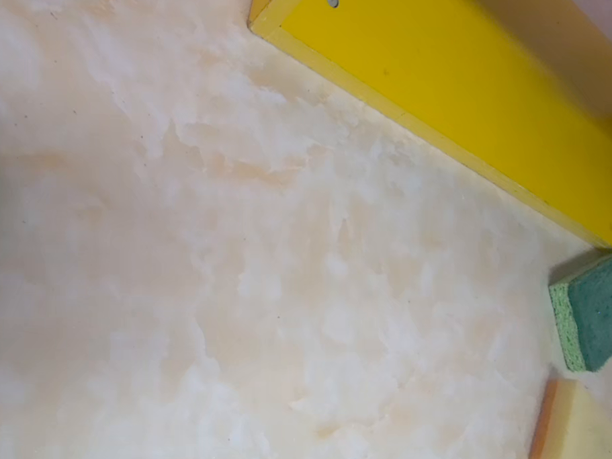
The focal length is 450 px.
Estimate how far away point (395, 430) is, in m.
0.268
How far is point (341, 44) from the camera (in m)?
0.259
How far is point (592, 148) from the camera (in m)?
0.404
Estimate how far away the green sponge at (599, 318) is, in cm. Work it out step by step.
Actual span ≈ 9.3 cm
Edge pixels: (585, 251), (609, 359)
Span in the image = √((609 − 585)² + (359 − 251)²) = 111 px
Depth = focal length × actual span / span in the image = 450 × 9.3 / 111 = 37.7 cm
